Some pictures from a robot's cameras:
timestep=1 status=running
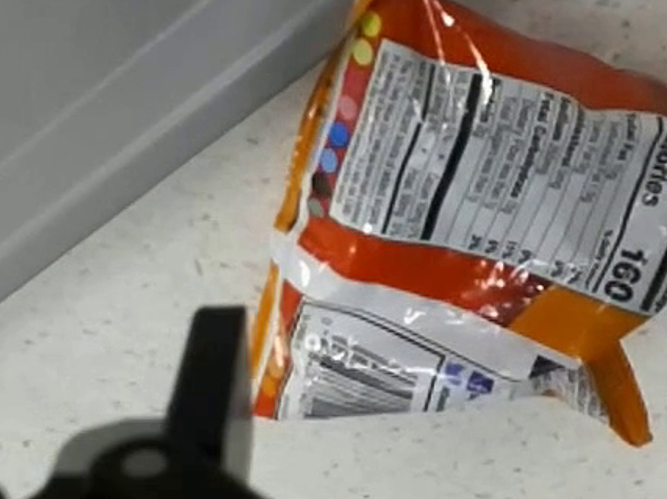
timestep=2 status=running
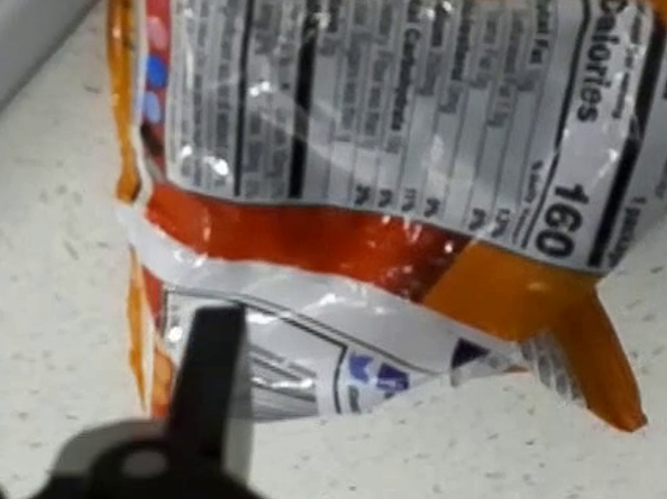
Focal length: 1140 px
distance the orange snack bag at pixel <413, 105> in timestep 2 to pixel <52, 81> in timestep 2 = 76 mm
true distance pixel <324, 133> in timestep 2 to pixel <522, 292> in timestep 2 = 39 mm
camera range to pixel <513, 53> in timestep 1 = 229 mm
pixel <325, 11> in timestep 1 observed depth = 230 mm
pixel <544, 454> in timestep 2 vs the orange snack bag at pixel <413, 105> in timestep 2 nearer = the orange snack bag at pixel <413, 105> in timestep 2
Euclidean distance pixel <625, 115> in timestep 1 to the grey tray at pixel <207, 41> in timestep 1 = 88 mm
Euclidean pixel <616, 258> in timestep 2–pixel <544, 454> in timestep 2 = 151 mm
